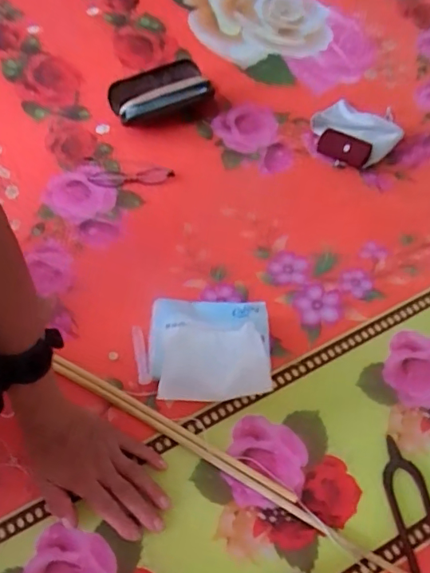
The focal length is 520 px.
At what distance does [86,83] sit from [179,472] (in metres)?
0.605

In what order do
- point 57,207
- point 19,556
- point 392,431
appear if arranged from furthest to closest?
point 57,207 → point 392,431 → point 19,556

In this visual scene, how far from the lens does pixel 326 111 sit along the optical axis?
83.3cm

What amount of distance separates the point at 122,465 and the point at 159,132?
47.3cm

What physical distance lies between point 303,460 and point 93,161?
499mm

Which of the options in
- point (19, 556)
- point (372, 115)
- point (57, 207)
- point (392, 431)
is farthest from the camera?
point (372, 115)

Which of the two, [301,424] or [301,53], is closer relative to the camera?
[301,424]

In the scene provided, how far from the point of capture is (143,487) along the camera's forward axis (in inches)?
20.65

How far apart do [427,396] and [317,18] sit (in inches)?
24.92

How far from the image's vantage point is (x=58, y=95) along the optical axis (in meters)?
0.820

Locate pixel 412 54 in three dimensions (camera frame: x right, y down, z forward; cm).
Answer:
(31.6, -36.4, 88.6)

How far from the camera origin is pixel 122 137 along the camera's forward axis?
780 millimetres

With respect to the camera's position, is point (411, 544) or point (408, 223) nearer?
point (411, 544)

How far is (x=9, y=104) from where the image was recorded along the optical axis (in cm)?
82.1

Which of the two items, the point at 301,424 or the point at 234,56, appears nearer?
the point at 301,424

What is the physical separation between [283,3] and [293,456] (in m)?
0.729

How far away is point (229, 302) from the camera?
2.073 ft

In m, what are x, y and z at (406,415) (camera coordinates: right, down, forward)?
(0.222, 0.150, 0.590)

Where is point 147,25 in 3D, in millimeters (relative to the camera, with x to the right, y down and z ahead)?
(-109, -409, 884)

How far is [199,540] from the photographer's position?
51.2 cm

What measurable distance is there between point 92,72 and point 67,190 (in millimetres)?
233

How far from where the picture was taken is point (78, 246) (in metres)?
0.699

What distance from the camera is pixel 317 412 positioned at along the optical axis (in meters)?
0.590
